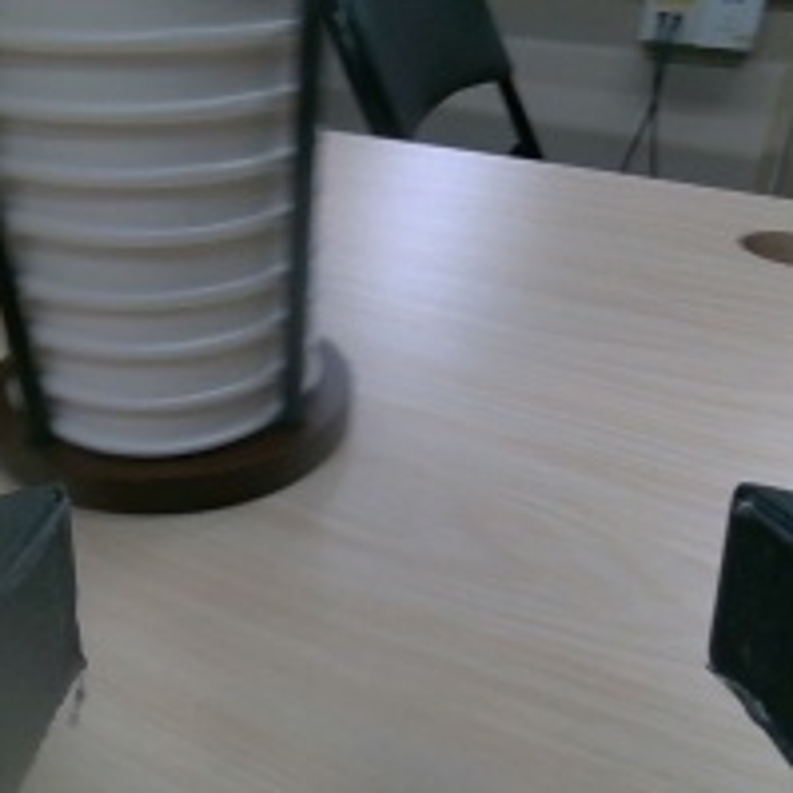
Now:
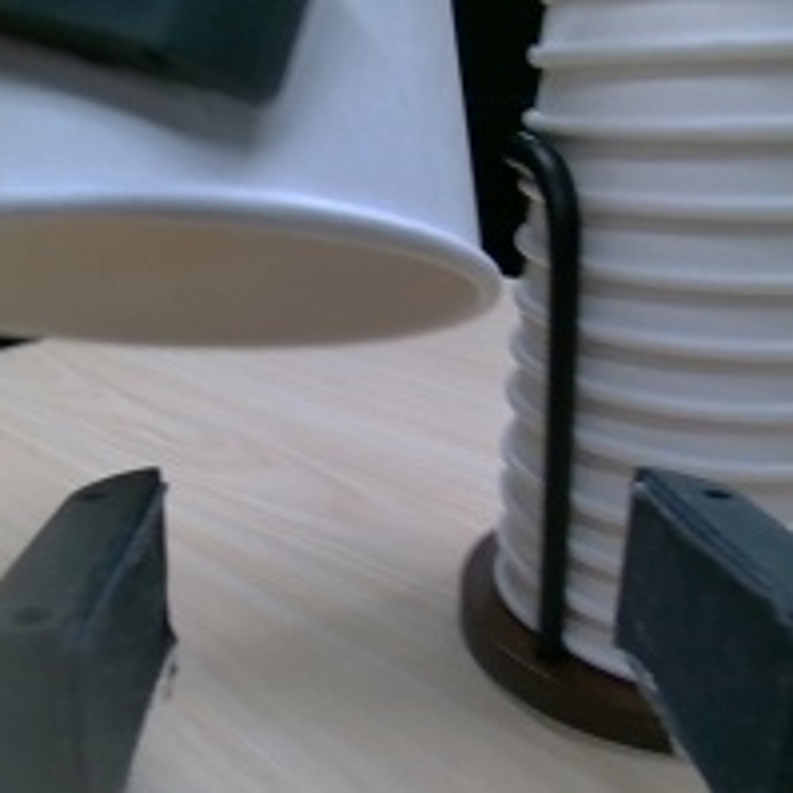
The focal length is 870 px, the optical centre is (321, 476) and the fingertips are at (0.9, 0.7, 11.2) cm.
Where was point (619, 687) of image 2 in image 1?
[118, 463]
